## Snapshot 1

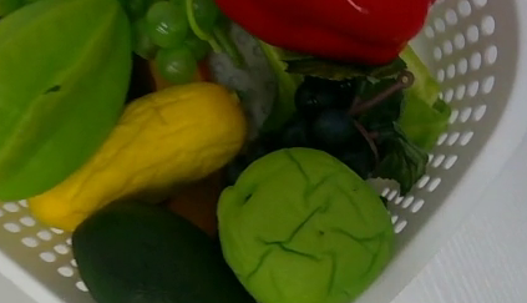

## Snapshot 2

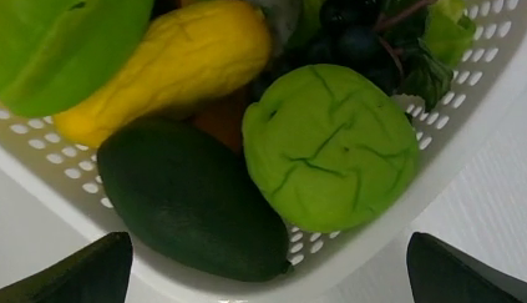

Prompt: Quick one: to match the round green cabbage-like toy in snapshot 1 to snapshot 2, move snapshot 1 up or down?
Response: up

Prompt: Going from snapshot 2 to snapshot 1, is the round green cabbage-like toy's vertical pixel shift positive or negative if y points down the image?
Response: positive

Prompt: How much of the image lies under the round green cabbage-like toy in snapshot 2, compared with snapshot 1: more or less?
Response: more

